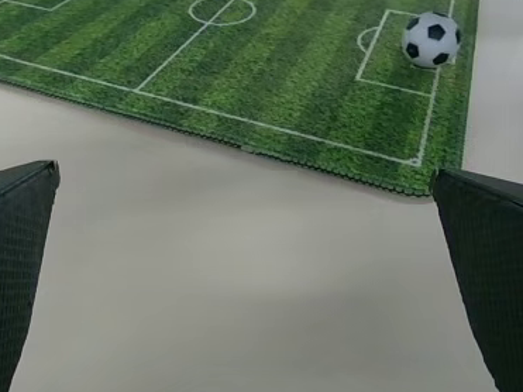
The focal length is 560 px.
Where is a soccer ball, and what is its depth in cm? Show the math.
Position in the image: (430, 41)
Edge pixels: (422, 67), (440, 14)
Apparent span = √((440 - 422)² + (67 - 14)²) = 56 px
True span ≈ 2.2 cm
Distance = focal length × true span / apparent span = 560 × 2.2 / 56 = 22.0 cm
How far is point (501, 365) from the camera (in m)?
0.08
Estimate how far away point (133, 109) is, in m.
0.21
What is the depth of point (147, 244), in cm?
15.8
